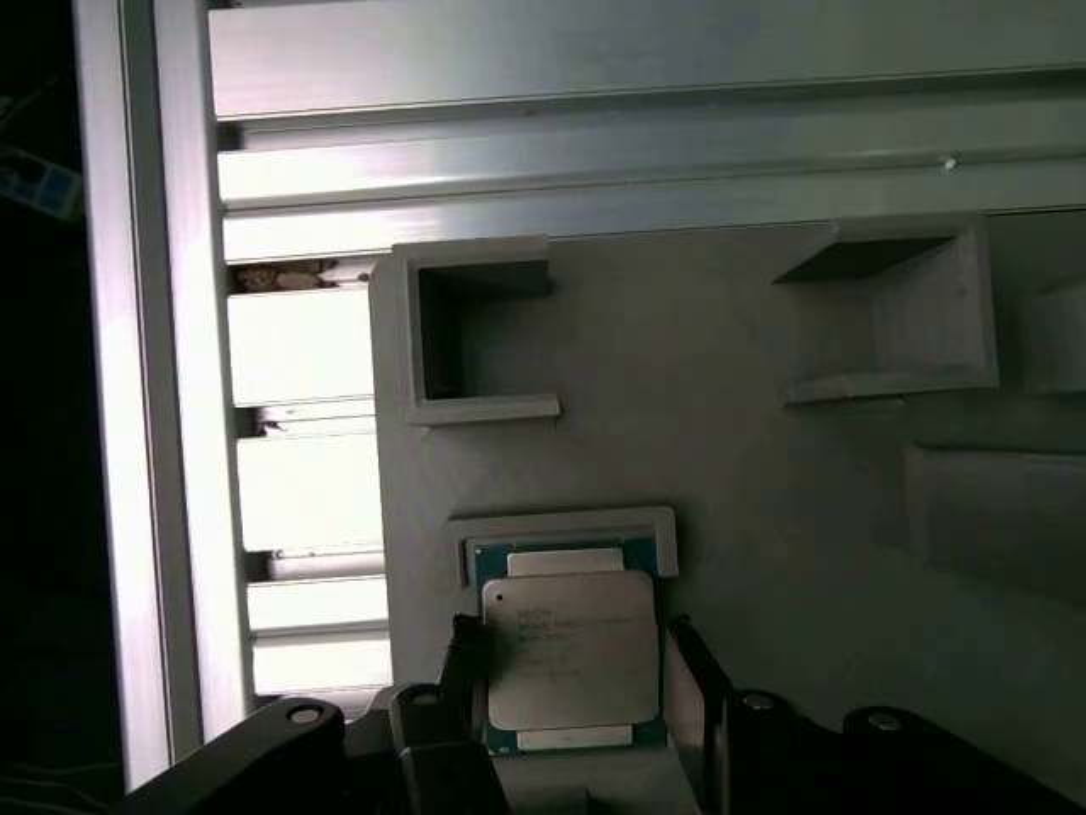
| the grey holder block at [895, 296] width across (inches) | 1.8 |
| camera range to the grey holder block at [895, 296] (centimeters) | 16.9 |
